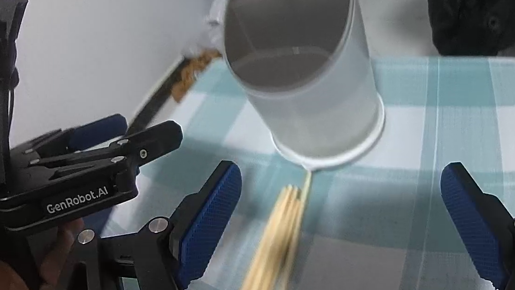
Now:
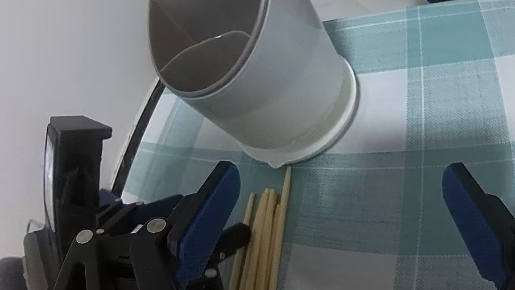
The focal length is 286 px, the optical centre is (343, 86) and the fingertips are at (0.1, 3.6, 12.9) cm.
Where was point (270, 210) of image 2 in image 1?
[292, 204]
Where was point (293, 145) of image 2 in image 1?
[325, 153]
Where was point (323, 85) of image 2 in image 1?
[363, 108]
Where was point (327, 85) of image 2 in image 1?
[365, 109]
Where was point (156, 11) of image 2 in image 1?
[231, 16]
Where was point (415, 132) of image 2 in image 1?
[428, 156]
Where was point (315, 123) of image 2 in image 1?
[350, 137]
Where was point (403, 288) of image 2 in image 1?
[409, 277]
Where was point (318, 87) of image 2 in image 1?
[361, 108]
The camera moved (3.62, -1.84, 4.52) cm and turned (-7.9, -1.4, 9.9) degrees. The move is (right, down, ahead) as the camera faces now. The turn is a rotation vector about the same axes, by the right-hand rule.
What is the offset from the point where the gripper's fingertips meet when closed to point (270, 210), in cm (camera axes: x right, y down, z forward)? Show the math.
Same point in image 1: (292, 204)
Lens distortion: too large to triangulate
Depth ~ 19.6 cm
Right of the camera ~ -5.5 cm
Down from the camera ~ 9.3 cm
Offset = (right, down, depth) - fingertips = (-5.5, 9.3, 19.6) - (0.1, 3.6, 12.9) = (-5.6, 5.7, 6.7) cm
Would the fingertips close on that exact spot? no
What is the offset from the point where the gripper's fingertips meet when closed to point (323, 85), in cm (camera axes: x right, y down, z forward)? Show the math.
Same point in image 1: (363, 108)
Lens distortion: small
Corrected for the turn = (363, 108) rotated by (7.9, 1.4, -9.9) degrees = (370, 64)
Disparity in x = 370 - 323 = 47 px
Pixels from centre = 370 - 343 = 27 px
Depth = (focal length * move right - pixels from centre * move ahead) / disparity = (286 * 3.62 - 27 * 4.52) / 47 = (1035.32 - 122.04) / 47 = 913.28 / 47 = 19.4 cm
Right of the camera = (x - centre x) * depth / focal length = (323 - 343) * 19.4 / 286 = -1.4 cm
Down from the camera = (y - centre y) * depth / focal length = (85 - 86) * 19.4 / 286 = -0.1 cm
Offset = (right, down, depth) - fingertips = (-1.4, -0.1, 19.4) - (0.1, 3.6, 12.9) = (-1.5, -3.7, 6.5) cm
Would the fingertips close on that exact spot? no
